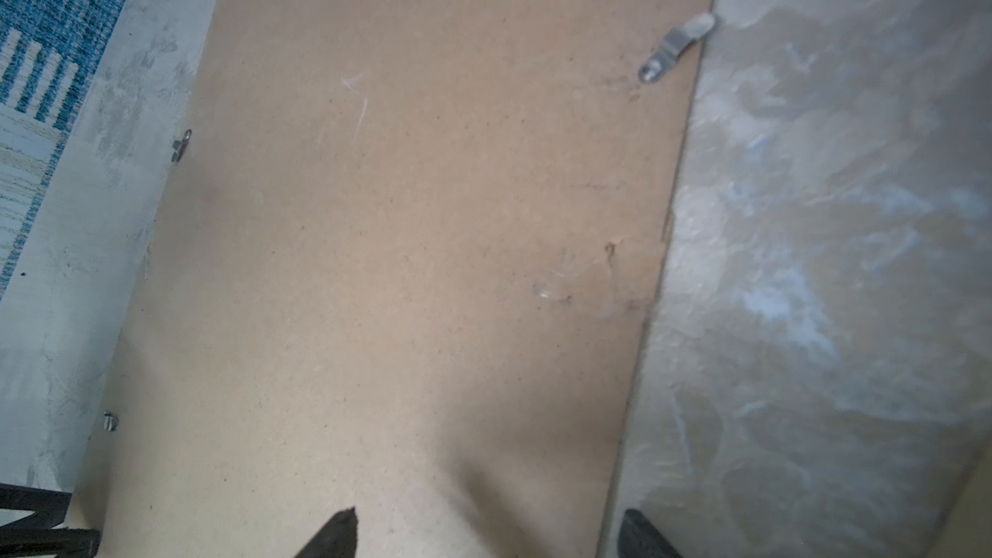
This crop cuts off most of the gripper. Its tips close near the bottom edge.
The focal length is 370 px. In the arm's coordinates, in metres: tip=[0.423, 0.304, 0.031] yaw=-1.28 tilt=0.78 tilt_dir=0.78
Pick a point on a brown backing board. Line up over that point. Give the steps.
Brown backing board: at (395, 294)
Spot straight below the gripper: (513, 516)
Gap right in the image ≈ -0.046 m
Gap up in the image ≈ 0.071 m
Image right, in the arm's axes = (cos(yaw), sin(yaw)) = (cos(-1.28), sin(-1.28)) = (0.287, -0.958)
Image up, in the arm's axes = (-sin(yaw), cos(yaw)) = (0.958, 0.287)
Move = gap right * image right + gap up * image up = -0.046 * (0.287, -0.958) + 0.071 * (0.958, 0.287) = (0.055, 0.064) m
Goal = tip + move = (0.423, 0.304) + (0.055, 0.064) = (0.478, 0.368) m
Distance to move = sqrt(0.055^2 + 0.064^2) = 0.084 m
Lined up to begin with (within 0.02 m)? 0.084 >= 0.02, so no
